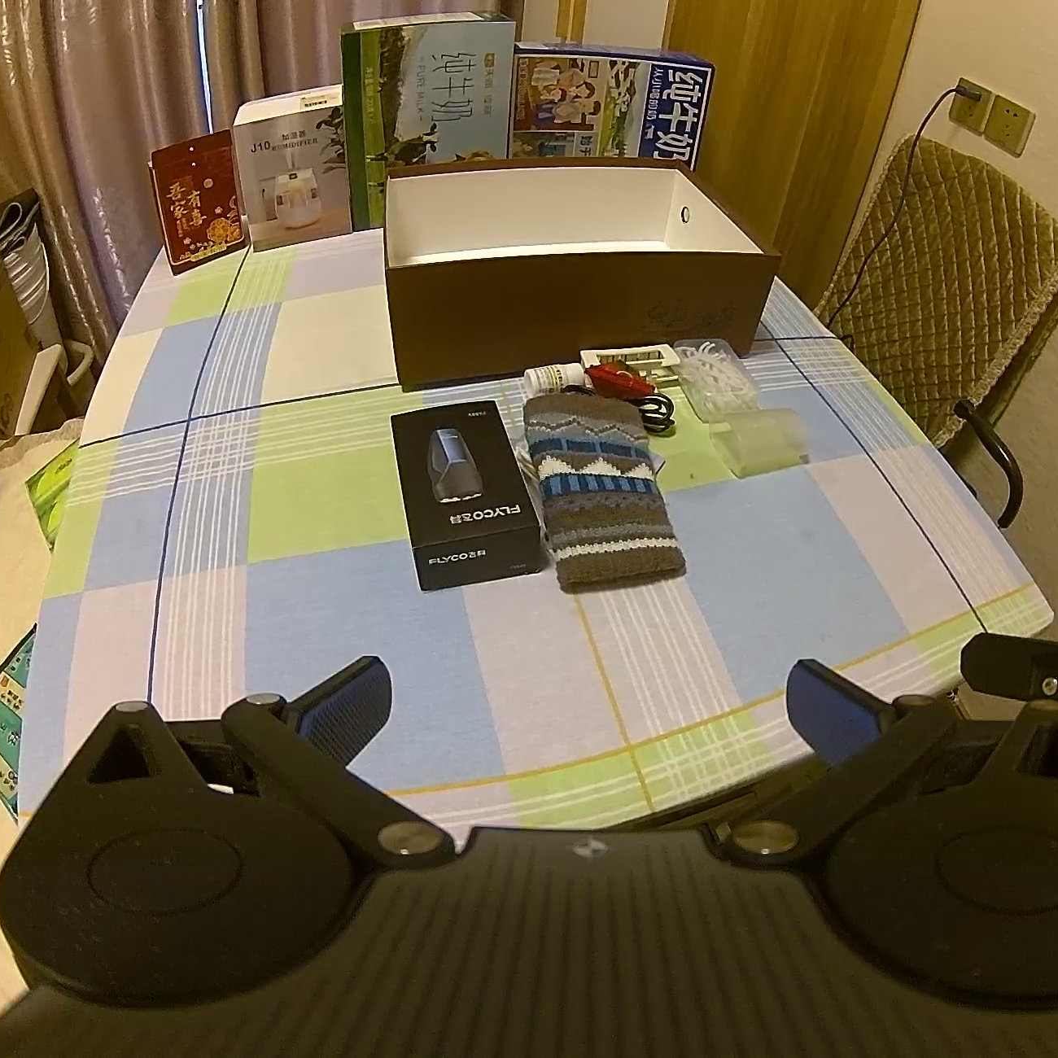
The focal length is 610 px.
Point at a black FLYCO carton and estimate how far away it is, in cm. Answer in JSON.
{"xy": [471, 519], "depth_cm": 36.3}
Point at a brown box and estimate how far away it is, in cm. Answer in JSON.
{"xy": [516, 266], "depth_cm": 43.8}
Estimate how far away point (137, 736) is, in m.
0.071
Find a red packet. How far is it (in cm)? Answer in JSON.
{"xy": [195, 189], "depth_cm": 53.8}
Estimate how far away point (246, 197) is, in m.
0.574
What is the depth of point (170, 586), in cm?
35.1
